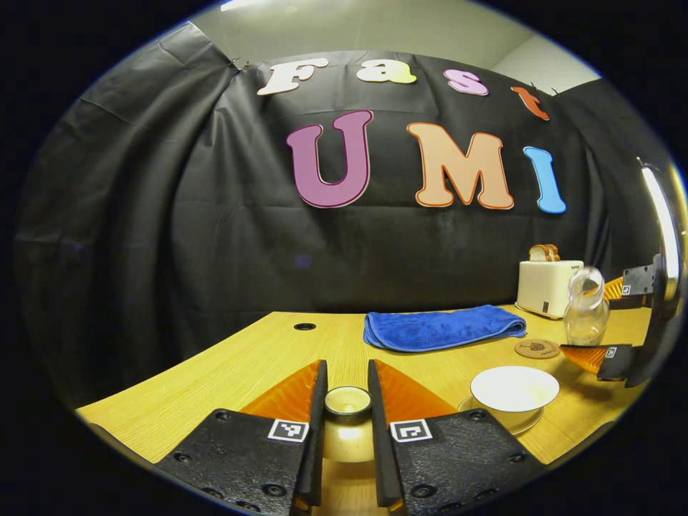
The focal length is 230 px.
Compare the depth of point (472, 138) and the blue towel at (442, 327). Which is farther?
Point (472, 138)
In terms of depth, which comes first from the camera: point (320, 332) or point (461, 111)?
Point (320, 332)
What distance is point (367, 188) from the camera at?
Approx. 63.5 centimeters
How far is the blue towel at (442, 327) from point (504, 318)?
Approx. 14.9 centimeters
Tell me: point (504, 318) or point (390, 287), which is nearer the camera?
Point (504, 318)
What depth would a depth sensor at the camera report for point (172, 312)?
Approx. 45.8 centimeters
